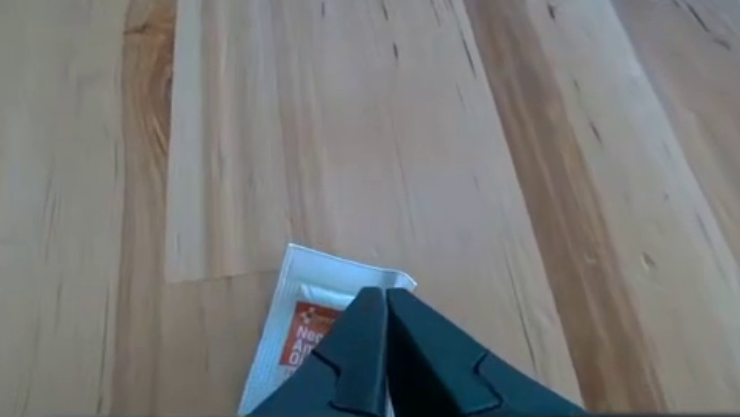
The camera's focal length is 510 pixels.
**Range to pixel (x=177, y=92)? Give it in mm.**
~123 mm

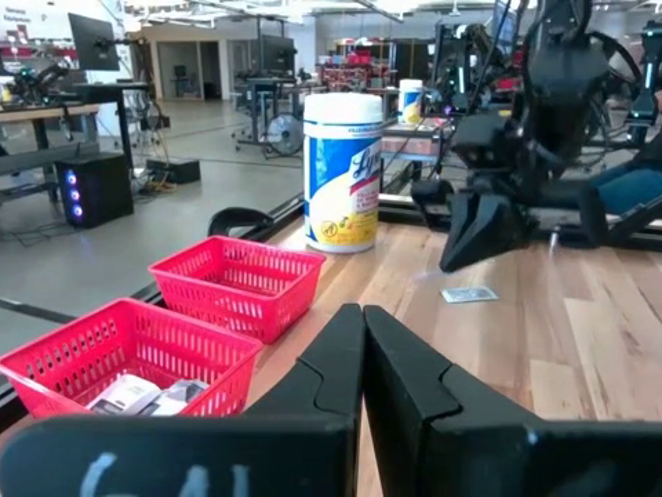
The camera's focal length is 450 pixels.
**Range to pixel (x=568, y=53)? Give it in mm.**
~381 mm

